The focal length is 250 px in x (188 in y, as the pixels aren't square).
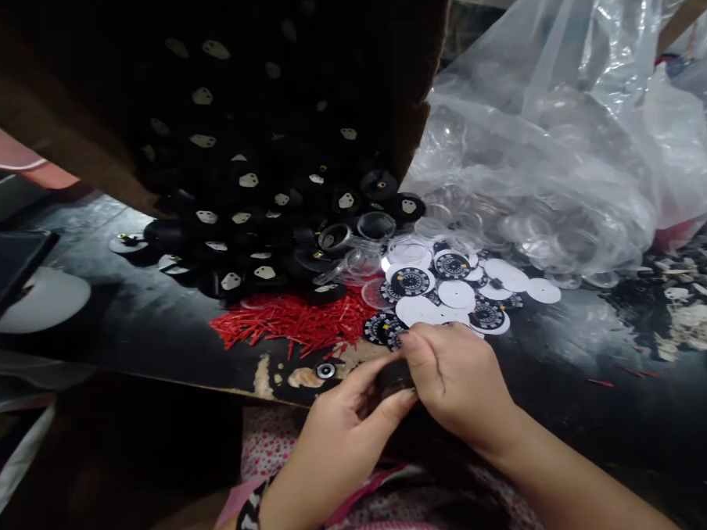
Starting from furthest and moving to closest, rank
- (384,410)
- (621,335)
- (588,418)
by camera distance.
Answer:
(621,335) > (588,418) > (384,410)

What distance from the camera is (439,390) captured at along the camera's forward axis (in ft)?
0.530

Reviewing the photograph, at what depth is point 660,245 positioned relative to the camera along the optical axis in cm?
29.1

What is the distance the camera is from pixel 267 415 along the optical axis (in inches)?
13.14

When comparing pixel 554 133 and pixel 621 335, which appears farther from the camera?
pixel 554 133

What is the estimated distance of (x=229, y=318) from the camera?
29.6 cm

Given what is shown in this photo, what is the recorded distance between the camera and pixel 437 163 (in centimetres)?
34.1

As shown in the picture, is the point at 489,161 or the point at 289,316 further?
the point at 489,161

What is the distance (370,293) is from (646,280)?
14.31 inches

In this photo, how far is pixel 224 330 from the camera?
29.0cm

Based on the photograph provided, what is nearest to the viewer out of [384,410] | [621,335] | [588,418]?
[384,410]

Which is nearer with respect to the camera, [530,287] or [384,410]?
[384,410]

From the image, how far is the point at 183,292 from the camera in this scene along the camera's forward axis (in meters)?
0.324

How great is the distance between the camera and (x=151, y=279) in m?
0.336

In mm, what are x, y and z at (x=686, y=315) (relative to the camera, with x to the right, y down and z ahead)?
(398, 82, 253)

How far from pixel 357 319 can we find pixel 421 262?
0.121m

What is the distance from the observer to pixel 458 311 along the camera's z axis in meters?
0.283

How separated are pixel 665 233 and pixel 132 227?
678 millimetres

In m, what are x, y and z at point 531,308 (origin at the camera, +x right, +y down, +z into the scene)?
(0.221, 0.073, 0.288)

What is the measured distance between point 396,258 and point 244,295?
0.183 m

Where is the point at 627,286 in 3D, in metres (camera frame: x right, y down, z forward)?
(0.357, 0.039, 0.285)

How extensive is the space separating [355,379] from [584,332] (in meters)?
0.281

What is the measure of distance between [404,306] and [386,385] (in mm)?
108
